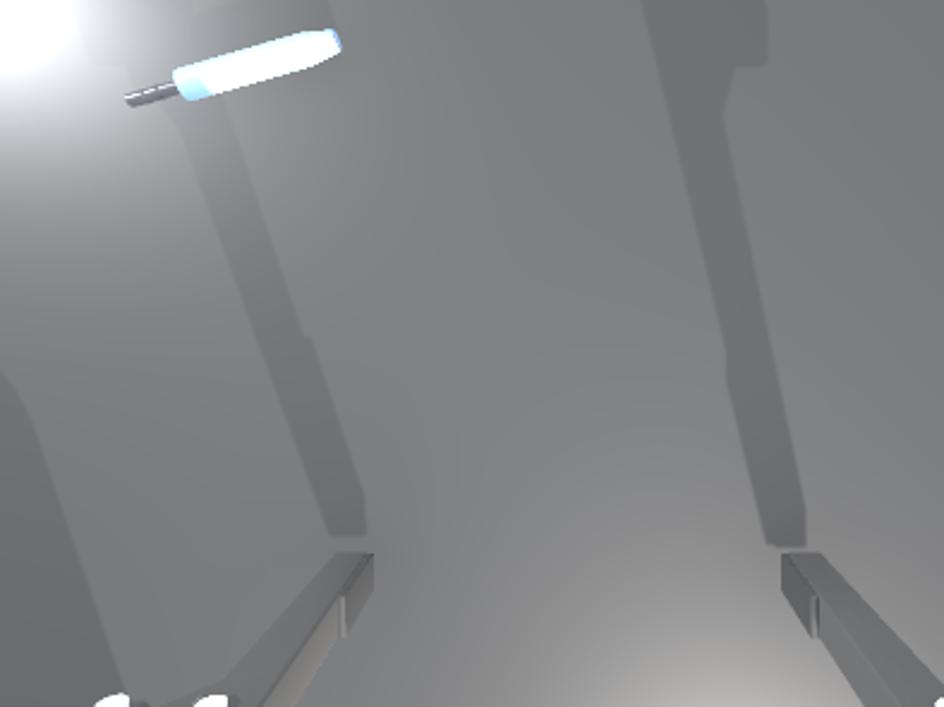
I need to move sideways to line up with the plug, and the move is eight centimetres left.
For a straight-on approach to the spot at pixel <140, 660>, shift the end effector eleven centimetres left and three centimetres down.
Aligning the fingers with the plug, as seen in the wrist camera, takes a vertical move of twelve centimetres up.
